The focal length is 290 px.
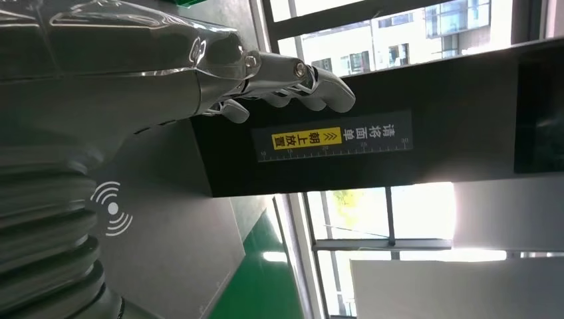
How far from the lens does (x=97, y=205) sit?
21.4cm

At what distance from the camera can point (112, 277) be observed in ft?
0.723
